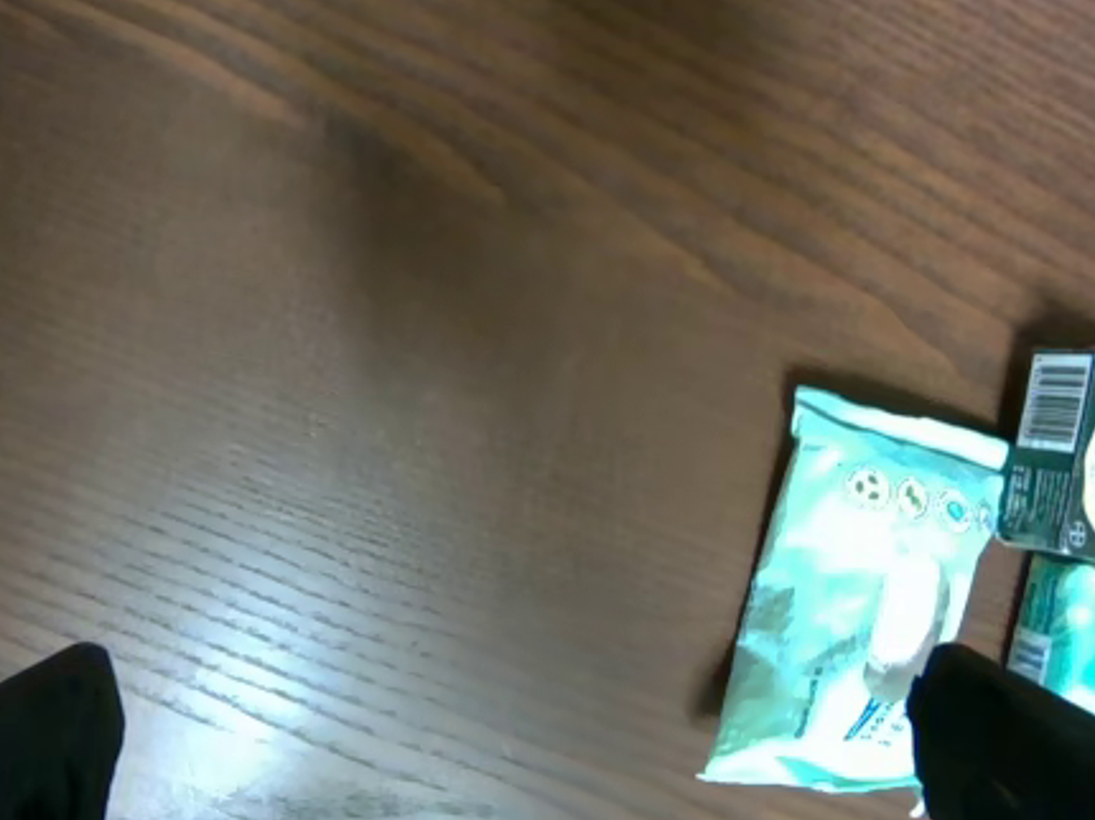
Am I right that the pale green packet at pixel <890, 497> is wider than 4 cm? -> Yes
